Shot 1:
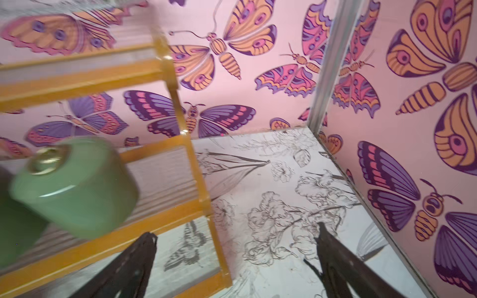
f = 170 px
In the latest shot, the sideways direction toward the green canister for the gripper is left.
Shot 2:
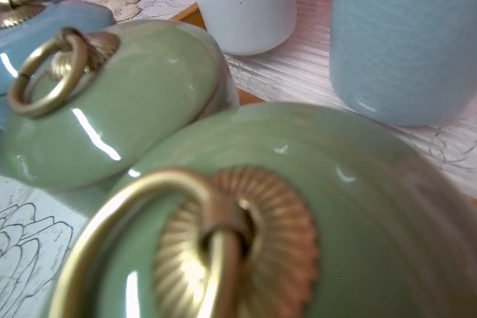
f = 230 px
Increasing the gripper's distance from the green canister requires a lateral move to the left.
